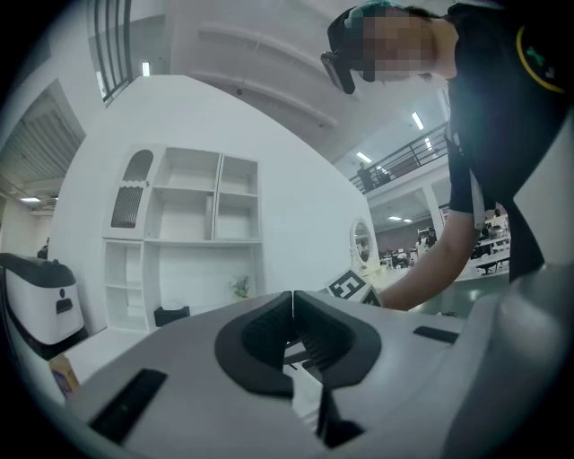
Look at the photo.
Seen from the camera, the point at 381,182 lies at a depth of 432 cm.
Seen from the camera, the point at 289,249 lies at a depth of 122 cm.
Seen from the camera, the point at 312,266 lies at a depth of 130 cm.
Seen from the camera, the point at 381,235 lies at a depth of 674 cm.
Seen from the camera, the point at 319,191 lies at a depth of 166 cm.
